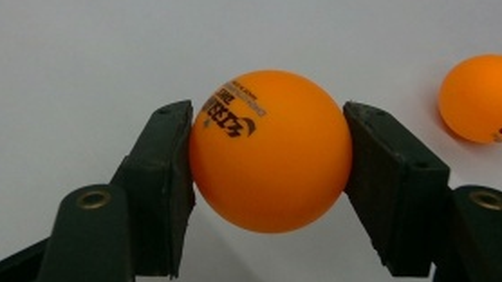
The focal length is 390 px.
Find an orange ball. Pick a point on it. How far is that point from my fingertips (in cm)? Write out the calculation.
Where the fingertips would meet: pixel (266, 132), depth ~ 11.2 cm
Orange ball: pixel (269, 141), depth ~ 6.7 cm
Ahead = object depth - fingertip depth = 6.7 - 11.2 = -4.5 cm
Right of the fingertips ~ -0.3 cm
Down from the fingertips ~ -0.1 cm
Distance = sqrt(ahead**2 + right**2 + down**2) = sqrt((-4.5)**2 + (-0.3)**2 + (-0.1)**2) = 4.5 cm
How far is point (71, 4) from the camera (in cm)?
20.5
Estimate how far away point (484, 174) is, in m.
0.178
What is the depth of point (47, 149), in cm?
16.2
